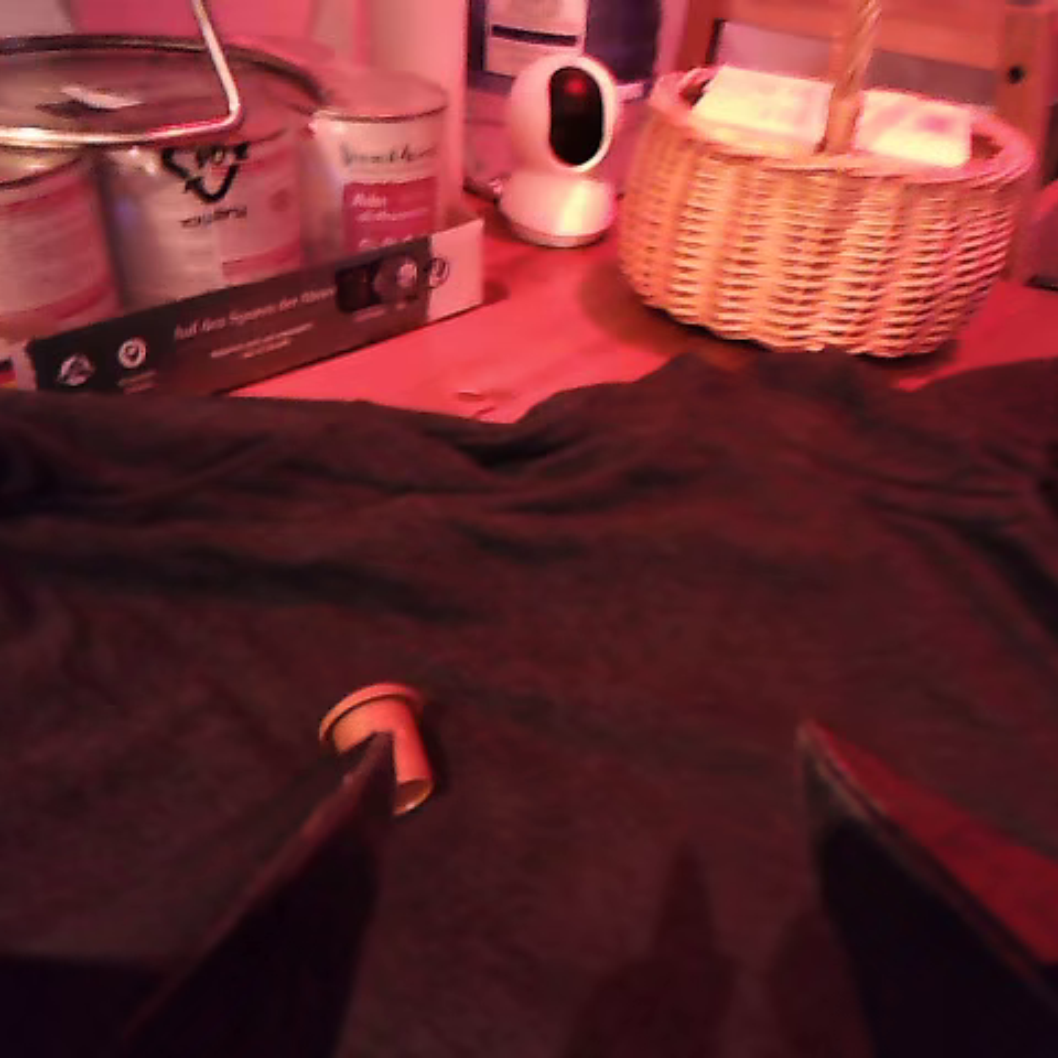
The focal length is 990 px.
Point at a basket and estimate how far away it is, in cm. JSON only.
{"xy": [838, 247], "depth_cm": 52.0}
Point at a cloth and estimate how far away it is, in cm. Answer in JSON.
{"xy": [113, 605], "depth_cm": 35.2}
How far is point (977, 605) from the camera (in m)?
0.353
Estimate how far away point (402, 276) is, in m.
0.547
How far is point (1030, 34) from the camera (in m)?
0.685
